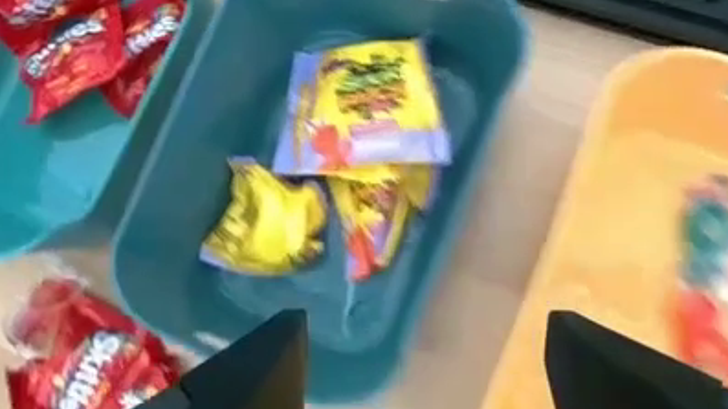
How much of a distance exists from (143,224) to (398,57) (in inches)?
6.15

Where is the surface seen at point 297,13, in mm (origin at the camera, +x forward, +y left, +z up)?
(331, 36, 105)

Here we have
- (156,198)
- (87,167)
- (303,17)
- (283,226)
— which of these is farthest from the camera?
(87,167)

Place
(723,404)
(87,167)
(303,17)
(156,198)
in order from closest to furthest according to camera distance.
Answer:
(723,404) → (156,198) → (303,17) → (87,167)

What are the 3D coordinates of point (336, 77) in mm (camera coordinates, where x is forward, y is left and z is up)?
(330, 15, 69)

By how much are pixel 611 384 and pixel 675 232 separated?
262 millimetres

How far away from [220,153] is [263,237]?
52 millimetres

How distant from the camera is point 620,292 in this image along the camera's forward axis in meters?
0.307

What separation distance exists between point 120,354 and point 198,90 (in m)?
0.156

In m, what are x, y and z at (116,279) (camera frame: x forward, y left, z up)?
(0.271, 0.113, -0.034)

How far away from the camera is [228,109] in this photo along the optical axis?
1.035 feet

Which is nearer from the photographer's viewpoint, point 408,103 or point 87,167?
point 408,103

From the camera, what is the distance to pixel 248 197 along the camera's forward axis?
32.5 cm

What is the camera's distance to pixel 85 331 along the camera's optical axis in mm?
334

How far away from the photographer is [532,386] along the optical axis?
0.305 metres

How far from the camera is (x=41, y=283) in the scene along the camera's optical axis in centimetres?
36.1

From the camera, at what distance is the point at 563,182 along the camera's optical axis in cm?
32.5

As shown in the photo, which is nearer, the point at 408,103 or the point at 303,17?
the point at 408,103

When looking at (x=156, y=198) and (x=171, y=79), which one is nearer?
(x=156, y=198)

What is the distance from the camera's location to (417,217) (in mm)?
317

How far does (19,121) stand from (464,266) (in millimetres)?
294

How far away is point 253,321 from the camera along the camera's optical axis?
32.8 cm

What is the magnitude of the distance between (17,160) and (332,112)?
212 mm
